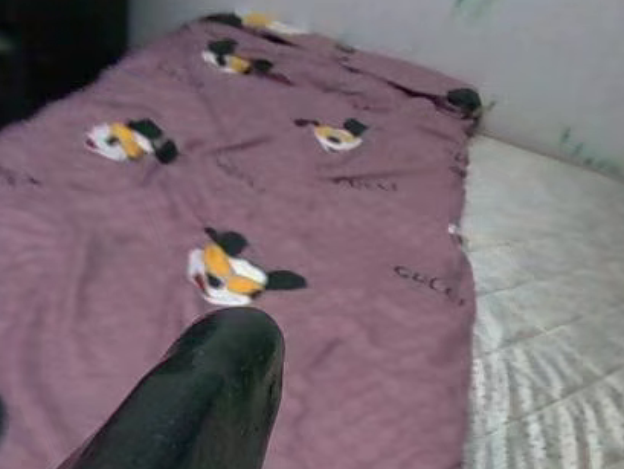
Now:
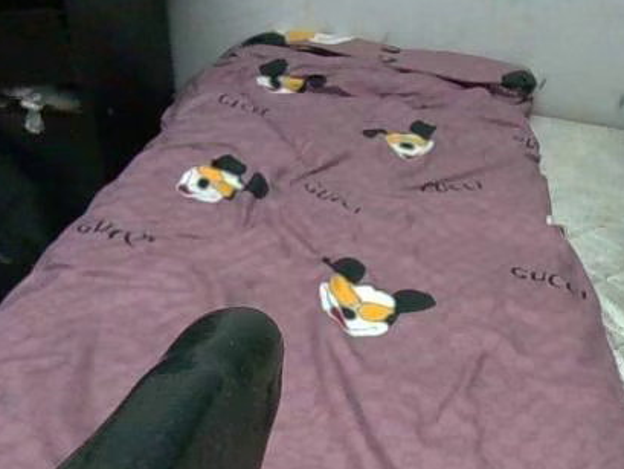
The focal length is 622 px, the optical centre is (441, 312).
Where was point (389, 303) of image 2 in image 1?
[261, 279]
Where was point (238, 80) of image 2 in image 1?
[184, 52]
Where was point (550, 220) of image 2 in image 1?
[452, 229]
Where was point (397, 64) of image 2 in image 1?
[348, 63]
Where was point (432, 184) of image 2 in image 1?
[347, 178]
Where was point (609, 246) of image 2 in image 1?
[507, 264]
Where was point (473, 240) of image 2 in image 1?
[367, 236]
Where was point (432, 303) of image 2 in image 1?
[303, 285]
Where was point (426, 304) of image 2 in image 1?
[296, 286]
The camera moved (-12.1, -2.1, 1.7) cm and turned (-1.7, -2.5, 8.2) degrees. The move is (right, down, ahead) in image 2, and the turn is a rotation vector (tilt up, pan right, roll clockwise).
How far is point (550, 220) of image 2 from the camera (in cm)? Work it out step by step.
Match in image 1: (452, 229)
Lens distortion: small
Without the rotation = (452, 229) rotated by (1.7, 2.5, -8.2) degrees = (466, 207)
Shift in x = 466 - 550 = -84 px
Pixels from centre = 466 - 441 = 25 px
Depth = (focal length * move right - pixels from centre * move ahead) / shift = (622 * (-12.1) - 25 * 1.7) / (-84) = (-7526.2 - 42.5) / (-84) = -7568.7 / (-84) = 90.1 cm
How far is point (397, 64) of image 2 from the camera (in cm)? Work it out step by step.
Match in image 1: (348, 63)
Lens distortion: small
Without the rotation = (348, 63) rotated by (1.7, 2.5, -8.2) degrees = (339, 57)
Shift in x = 339 - 397 = -58 px
Pixels from centre = 339 - 441 = -102 px
Depth = (focal length * move right - pixels from centre * move ahead) / shift = (622 * (-12.1) - (-102) * 1.7) / (-58) = (-7526.2 - (-173.4)) / (-58) = -7352.8 / (-58) = 126.8 cm
